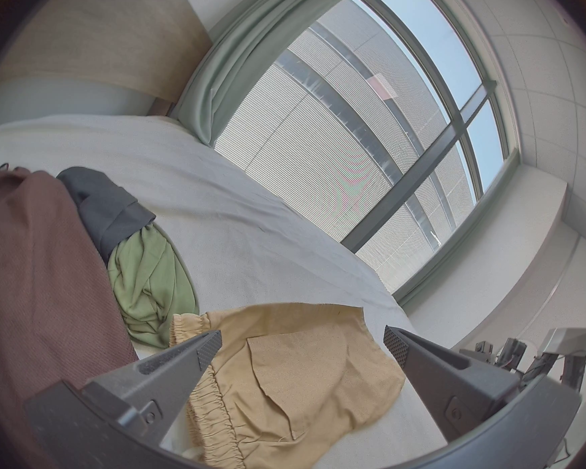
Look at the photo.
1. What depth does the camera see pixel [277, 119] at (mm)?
960 millimeters.
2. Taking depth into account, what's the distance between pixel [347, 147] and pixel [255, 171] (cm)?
66 centimeters.
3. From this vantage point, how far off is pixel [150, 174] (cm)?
31 centimeters.
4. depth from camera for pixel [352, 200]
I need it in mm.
1355 millimeters.
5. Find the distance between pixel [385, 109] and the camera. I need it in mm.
1041 millimeters.
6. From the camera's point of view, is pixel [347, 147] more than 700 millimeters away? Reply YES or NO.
YES.
